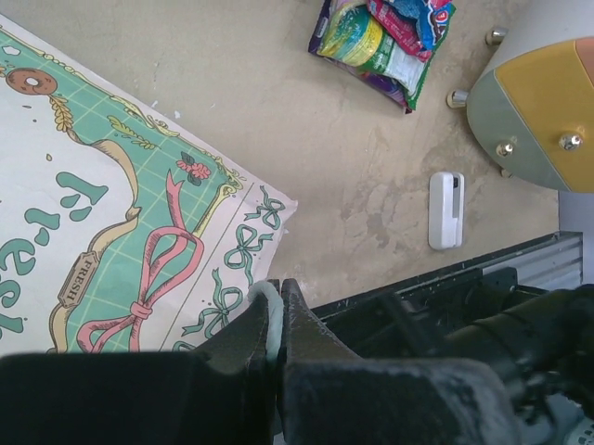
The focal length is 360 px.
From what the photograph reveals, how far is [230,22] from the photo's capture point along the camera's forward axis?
1.189ft

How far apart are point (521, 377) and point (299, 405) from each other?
23.4 centimetres

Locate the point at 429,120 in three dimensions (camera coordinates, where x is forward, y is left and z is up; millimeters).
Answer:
(488, -173, 142)

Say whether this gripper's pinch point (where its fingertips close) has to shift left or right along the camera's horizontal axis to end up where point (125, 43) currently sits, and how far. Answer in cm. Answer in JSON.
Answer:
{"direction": "left", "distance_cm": 15.1}

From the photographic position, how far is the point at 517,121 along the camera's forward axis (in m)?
0.433

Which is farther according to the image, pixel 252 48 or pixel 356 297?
pixel 356 297

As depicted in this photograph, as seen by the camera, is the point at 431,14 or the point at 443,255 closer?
the point at 431,14

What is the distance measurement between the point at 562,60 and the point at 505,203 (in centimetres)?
26.8

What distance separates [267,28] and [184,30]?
0.087 m

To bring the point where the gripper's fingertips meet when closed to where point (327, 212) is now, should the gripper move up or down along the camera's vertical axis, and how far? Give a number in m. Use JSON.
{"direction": "up", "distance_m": 0.040}

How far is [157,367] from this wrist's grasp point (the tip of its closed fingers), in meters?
0.116

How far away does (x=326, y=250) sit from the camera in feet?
1.416

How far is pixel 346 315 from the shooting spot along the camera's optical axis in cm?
23.3

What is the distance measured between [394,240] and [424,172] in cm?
10.3

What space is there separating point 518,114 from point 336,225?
252mm

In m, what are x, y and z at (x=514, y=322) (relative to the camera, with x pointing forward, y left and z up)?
(0.230, -0.137, -0.062)

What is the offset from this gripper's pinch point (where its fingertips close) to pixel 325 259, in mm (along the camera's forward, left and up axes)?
(284, -36, -15)

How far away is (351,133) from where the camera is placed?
43.5 cm

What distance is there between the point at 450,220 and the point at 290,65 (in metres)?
0.283

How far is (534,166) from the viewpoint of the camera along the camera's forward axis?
47.9cm

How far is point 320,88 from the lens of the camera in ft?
1.352

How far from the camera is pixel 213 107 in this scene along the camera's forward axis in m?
0.361

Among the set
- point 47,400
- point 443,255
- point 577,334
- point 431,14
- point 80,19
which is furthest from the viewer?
point 443,255

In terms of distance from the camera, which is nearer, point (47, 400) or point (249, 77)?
point (47, 400)

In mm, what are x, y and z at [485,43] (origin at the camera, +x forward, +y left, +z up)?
(527, -272, 270)

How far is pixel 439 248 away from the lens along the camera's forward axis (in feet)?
1.602

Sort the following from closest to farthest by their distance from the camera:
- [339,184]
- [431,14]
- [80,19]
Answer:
[80,19]
[431,14]
[339,184]
